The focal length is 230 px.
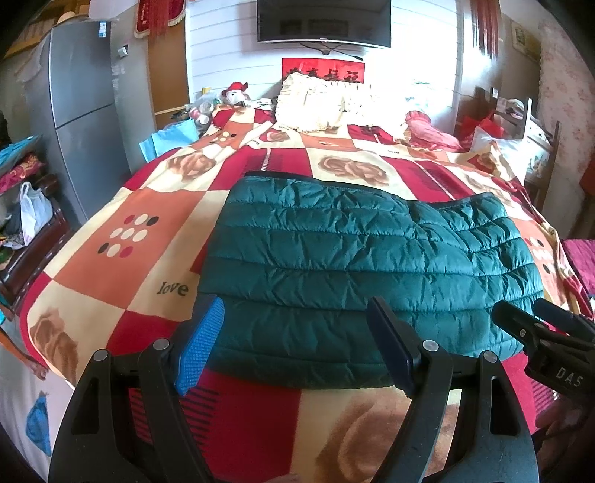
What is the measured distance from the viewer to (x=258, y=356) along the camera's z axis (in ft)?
0.549

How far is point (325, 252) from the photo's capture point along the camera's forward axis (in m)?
0.213

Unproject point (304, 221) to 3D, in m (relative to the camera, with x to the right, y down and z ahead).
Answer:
(0.011, -0.022, 0.241)

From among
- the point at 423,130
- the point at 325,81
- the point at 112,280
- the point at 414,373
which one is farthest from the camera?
the point at 325,81

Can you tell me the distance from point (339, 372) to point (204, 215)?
377mm

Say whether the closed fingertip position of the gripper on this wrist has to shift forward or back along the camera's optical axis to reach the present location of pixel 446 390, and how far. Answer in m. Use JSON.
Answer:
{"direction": "back", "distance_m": 0.084}

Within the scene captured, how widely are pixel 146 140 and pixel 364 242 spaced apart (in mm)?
1170

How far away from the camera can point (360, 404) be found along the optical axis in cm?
17.8

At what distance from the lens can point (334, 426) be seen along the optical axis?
0.533ft

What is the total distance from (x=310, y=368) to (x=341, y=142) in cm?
98.0

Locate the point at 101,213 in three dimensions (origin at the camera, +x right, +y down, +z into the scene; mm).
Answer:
(-500, -76, 435)

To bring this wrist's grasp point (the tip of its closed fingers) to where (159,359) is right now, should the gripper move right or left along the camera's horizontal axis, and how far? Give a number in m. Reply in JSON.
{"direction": "left", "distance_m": 0.046}

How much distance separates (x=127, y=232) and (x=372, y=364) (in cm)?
49.1

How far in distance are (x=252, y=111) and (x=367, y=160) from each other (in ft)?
2.238

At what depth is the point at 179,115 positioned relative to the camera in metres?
1.056

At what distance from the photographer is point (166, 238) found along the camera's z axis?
1.237ft

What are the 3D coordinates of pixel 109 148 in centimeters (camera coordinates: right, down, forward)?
(-126.4, -64.6, 108.8)

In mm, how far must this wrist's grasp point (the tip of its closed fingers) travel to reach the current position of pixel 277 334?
59

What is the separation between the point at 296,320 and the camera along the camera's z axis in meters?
0.179

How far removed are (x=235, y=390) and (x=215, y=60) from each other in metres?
1.623

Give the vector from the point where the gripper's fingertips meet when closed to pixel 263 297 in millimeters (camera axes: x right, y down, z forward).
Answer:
(-27, 12, 62)

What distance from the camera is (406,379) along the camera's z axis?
0.061 metres

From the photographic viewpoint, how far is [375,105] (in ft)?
3.415

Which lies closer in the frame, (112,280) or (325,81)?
(112,280)

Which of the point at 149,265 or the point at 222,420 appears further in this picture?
the point at 149,265

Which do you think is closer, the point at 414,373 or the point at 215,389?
the point at 414,373

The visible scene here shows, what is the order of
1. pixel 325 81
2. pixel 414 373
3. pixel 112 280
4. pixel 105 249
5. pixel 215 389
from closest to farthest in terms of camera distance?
pixel 414 373 → pixel 215 389 → pixel 112 280 → pixel 105 249 → pixel 325 81
